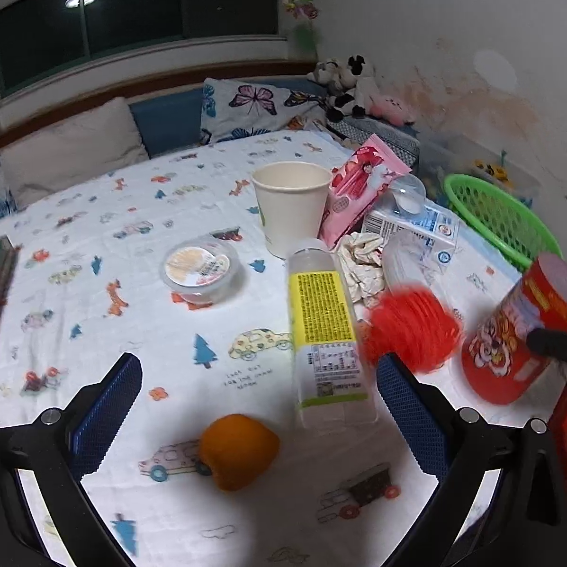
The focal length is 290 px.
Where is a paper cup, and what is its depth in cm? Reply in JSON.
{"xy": [292, 191], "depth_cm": 23.6}
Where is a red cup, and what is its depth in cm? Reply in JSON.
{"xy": [490, 366], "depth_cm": 14.6}
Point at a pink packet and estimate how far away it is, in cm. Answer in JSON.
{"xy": [369, 172], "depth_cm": 26.5}
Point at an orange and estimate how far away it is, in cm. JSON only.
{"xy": [237, 445], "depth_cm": 14.7}
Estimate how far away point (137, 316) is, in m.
0.25
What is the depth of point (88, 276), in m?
0.29
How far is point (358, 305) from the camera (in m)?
0.25
